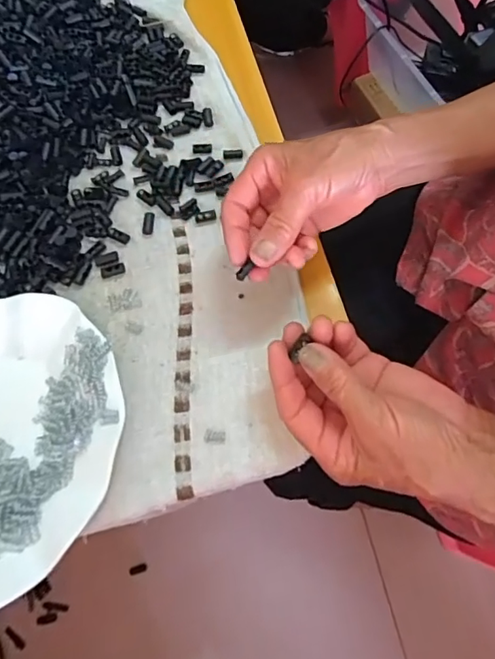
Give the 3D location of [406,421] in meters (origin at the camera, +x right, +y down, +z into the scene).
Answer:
(0.093, 0.044, 0.307)

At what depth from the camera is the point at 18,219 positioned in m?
0.414

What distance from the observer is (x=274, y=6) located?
2.232ft

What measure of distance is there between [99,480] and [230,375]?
0.103m

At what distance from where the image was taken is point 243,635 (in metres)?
0.838

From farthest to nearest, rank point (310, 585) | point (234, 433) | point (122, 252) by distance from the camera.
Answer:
1. point (310, 585)
2. point (122, 252)
3. point (234, 433)

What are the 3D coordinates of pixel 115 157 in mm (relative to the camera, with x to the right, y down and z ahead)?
(-123, -165, 432)

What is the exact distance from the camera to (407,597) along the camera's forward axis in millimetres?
828

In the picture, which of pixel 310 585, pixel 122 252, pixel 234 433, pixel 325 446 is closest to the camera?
pixel 325 446

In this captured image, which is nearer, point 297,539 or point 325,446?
point 325,446

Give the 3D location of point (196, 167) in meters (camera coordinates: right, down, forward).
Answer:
(-0.048, -0.153, 0.424)

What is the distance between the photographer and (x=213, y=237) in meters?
0.415

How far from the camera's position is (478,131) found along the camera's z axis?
32.6 centimetres

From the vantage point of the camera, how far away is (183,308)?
40.5 centimetres

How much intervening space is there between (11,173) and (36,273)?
9.4 cm

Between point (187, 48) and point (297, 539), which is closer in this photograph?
point (187, 48)

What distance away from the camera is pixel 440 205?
1.453ft

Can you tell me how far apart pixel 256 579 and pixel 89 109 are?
0.696m

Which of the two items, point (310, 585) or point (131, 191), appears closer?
point (131, 191)

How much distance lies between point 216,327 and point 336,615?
59.2 cm

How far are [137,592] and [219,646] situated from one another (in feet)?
0.425

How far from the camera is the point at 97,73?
1.418 ft

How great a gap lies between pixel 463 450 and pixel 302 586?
60.5 centimetres
